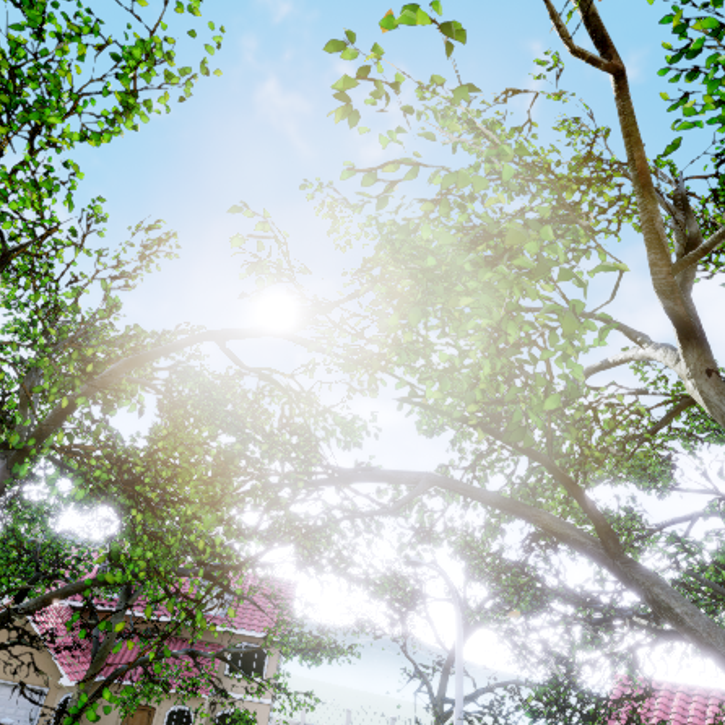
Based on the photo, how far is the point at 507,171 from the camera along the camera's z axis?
2.49 metres

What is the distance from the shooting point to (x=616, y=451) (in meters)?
7.93

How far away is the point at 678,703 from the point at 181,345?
23250 millimetres

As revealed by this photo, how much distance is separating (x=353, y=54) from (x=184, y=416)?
10.7 m

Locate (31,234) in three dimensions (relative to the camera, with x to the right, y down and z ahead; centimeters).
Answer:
(-610, -238, 901)

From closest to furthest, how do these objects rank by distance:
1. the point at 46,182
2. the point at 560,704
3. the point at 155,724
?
the point at 46,182 < the point at 560,704 < the point at 155,724

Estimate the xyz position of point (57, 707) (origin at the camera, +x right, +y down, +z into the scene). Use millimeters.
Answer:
(-13495, 15019, 23548)

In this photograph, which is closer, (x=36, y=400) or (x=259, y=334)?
(x=259, y=334)

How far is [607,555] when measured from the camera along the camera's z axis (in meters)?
5.64

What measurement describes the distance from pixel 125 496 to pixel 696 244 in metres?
9.31

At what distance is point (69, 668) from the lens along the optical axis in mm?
23677

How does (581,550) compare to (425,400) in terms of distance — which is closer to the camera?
(581,550)

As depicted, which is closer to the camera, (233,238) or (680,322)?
(233,238)

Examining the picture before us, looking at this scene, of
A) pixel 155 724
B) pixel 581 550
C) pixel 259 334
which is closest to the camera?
pixel 581 550

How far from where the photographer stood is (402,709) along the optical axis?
85102mm

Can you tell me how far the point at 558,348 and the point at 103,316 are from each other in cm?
552

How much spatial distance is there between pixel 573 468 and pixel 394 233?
14.7 ft

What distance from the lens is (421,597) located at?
43.5 m

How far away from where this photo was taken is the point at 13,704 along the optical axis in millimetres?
23009

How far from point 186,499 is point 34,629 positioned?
21650mm

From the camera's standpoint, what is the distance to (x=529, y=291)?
2739mm

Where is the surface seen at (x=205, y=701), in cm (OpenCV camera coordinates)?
(-800, 1680, 2735)

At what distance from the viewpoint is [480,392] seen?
14.1 feet
